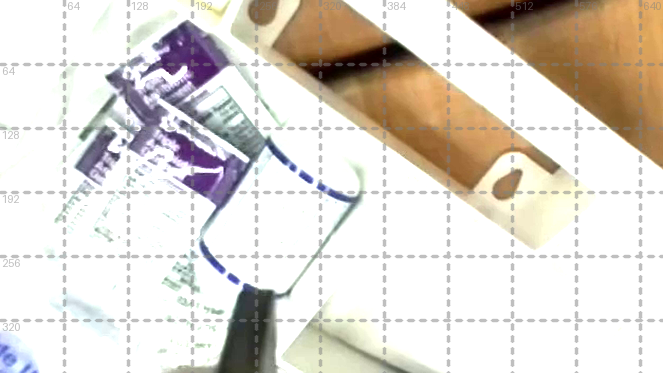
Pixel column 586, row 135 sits 8 inches from the camera.
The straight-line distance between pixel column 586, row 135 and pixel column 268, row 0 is 4 inches.
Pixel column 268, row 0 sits 9 inches from the camera.
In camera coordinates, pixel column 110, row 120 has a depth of 9 inches.
